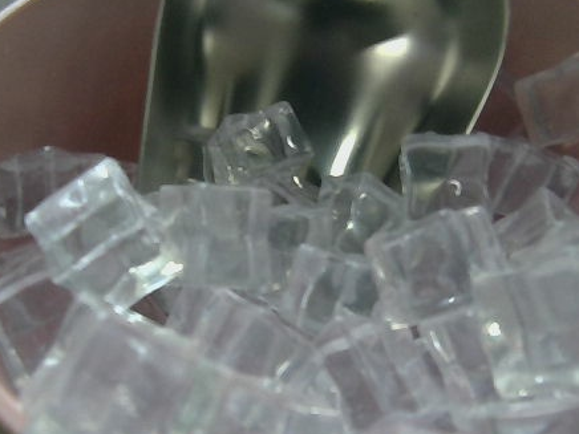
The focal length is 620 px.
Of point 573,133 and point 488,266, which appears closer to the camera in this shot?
point 488,266

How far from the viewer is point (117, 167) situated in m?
0.14

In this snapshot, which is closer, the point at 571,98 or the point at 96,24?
the point at 96,24

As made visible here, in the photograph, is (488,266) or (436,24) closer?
(488,266)

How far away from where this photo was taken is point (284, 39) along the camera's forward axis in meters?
0.19

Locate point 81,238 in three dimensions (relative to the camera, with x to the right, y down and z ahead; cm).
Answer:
(-4.2, 0.4, 12.3)

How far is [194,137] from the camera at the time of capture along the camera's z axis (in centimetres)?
18.8

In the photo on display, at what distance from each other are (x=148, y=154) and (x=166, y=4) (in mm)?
44

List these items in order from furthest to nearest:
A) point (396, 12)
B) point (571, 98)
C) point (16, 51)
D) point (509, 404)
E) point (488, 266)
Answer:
point (571, 98)
point (396, 12)
point (16, 51)
point (488, 266)
point (509, 404)

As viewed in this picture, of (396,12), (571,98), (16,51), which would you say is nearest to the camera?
(16,51)

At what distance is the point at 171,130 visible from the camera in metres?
0.18

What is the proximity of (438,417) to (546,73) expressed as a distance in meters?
0.15

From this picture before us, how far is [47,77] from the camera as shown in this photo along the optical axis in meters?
0.18

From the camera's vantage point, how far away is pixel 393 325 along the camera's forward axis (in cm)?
11.7

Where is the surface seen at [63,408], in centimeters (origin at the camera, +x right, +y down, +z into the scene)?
(-3.8, 3.2, 10.0)

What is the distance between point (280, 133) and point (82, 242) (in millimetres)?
82

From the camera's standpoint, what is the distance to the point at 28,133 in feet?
0.57

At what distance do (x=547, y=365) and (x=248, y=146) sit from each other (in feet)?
0.36

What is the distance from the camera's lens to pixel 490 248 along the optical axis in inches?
4.86

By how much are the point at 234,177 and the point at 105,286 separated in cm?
7.0

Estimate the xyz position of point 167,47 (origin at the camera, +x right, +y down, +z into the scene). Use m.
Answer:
(-0.036, -0.050, 0.183)

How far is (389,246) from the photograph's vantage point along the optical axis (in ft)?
0.43

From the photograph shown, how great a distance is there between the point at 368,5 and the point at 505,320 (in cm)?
11.3
